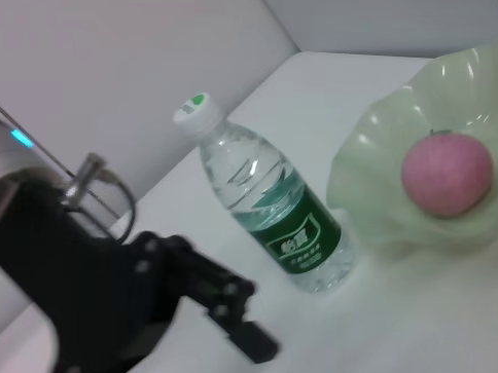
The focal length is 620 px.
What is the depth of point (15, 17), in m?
0.746
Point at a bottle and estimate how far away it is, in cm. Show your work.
Pixel: (267, 204)
Opposite edges: (185, 102), (341, 279)
Apparent size = sqrt((341 - 185)^2 + (279 - 102)^2) = 236 px
Physical size: about 18.0 cm
Depth = focal length * physical size / apparent size = 620 * 18.0 / 236 = 47.3 cm
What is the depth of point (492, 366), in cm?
37.2
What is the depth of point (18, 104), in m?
0.784
